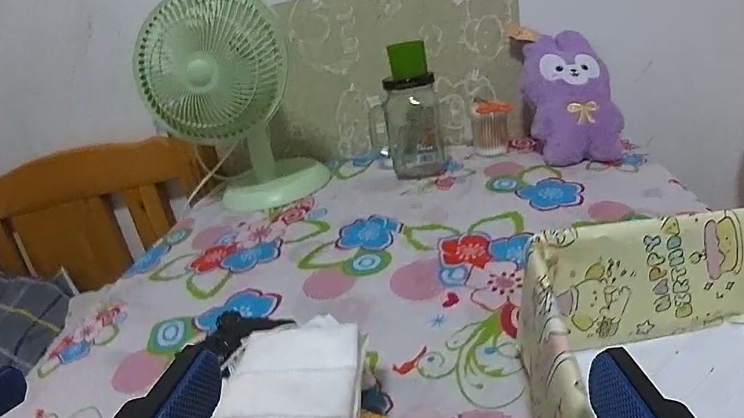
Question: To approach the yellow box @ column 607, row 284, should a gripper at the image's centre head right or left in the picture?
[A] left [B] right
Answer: B

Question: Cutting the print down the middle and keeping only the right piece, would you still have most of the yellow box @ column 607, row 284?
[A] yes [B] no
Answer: A

